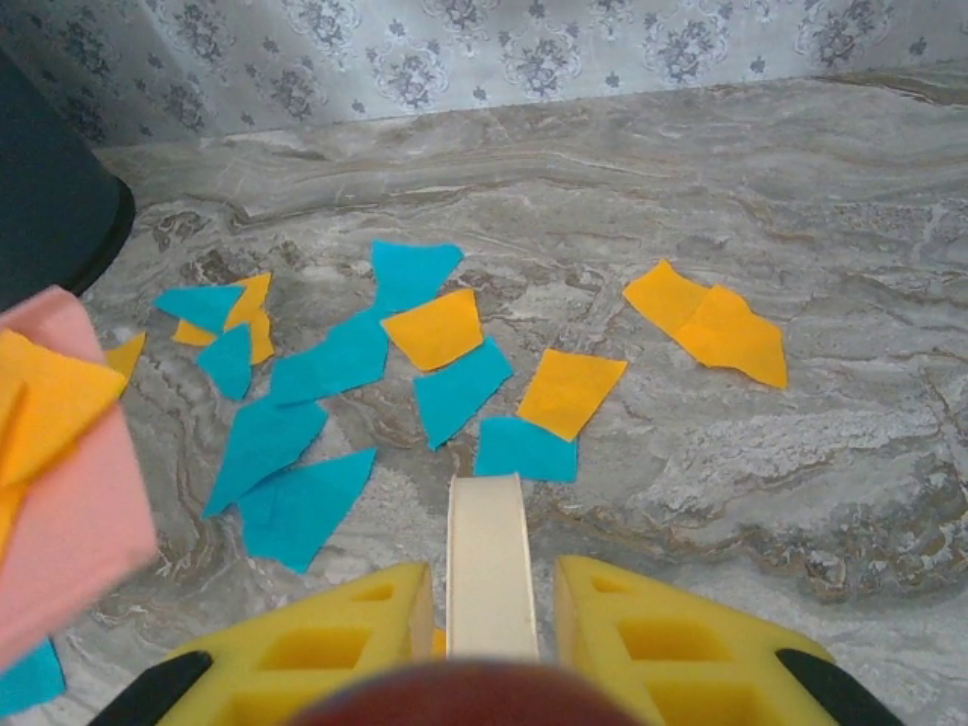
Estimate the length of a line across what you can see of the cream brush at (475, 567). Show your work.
Actual size ≈ 1.2 cm
Edge pixels: (446, 567), (530, 567)
Size in pixels = 530 - 446 = 84 px
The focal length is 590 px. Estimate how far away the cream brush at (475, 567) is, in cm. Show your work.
Distance from the camera = focal length · actual size / size in pixels = 590 · 1.2 / 84 = 8.4 cm
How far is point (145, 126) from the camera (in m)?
0.592
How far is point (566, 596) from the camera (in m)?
0.075
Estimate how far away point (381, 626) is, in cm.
6.8
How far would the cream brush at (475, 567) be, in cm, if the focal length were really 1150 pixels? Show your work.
Distance from the camera = focal length · actual size / size in pixels = 1150 · 1.2 / 84 = 16.4 cm
